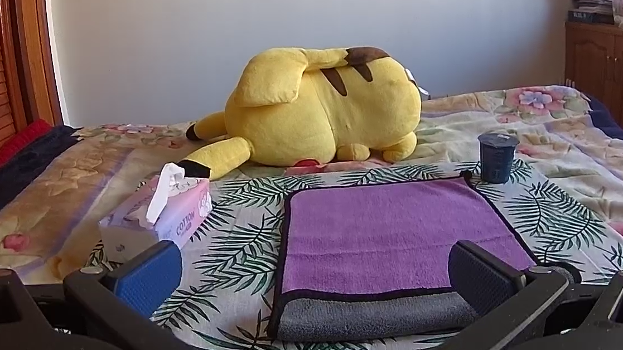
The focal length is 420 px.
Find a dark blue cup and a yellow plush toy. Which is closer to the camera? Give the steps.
Dark blue cup: at (498, 147), depth ≈ 58.8 cm
Yellow plush toy: at (324, 105), depth ≈ 77.2 cm
Comparison: 58.8 < 77.2
Closer: dark blue cup
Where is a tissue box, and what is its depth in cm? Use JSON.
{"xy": [126, 238], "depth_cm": 43.1}
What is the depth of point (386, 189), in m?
0.610
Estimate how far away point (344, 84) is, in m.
0.780
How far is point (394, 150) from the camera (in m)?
0.802
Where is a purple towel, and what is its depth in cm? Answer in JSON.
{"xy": [362, 248], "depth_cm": 46.0}
